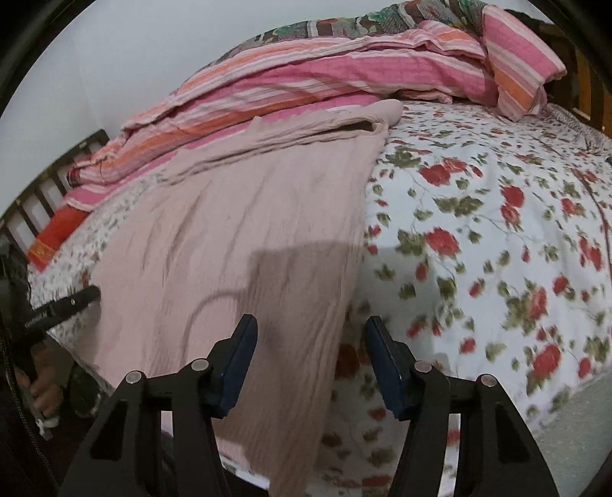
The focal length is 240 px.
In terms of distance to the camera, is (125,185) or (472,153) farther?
(125,185)

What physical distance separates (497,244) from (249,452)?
0.17 m

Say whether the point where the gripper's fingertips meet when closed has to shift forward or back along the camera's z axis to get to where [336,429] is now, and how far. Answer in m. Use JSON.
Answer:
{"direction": "back", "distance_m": 0.035}

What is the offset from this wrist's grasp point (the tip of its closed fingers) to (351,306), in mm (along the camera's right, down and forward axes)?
(21, -12, -6)

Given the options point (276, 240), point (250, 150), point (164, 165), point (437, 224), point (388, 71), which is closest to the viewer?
point (437, 224)

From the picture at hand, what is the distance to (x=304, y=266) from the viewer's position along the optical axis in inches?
5.29

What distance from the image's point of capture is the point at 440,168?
0.15 metres

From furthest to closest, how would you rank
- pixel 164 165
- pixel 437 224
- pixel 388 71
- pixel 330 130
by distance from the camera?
1. pixel 164 165
2. pixel 388 71
3. pixel 330 130
4. pixel 437 224

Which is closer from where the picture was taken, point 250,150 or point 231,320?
point 231,320

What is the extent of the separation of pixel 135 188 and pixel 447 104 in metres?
0.77

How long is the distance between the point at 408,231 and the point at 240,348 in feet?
0.36

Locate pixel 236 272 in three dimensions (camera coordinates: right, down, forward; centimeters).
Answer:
(-4.7, 0.8, 14.4)

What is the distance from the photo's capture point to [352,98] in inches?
16.44

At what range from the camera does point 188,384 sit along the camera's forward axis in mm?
62

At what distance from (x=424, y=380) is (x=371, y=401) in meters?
0.05

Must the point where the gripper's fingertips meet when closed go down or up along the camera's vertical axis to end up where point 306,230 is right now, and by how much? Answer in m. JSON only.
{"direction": "up", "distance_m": 0.055}

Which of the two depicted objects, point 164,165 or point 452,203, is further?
point 164,165

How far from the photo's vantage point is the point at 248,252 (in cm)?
15.0

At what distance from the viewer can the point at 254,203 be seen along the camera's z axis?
17.7 cm

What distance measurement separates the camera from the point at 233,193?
0.652 ft

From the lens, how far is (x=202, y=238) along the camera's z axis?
0.17 m

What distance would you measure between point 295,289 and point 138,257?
18.1 centimetres

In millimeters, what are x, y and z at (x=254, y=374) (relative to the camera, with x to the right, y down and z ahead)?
(-28, 58, 107)

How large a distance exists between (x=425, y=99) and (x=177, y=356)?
0.61 meters

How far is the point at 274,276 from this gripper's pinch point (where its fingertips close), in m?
0.04

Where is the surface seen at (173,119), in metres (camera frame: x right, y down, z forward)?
(-0.383, -0.395, 0.488)

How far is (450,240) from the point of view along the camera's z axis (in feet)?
0.39
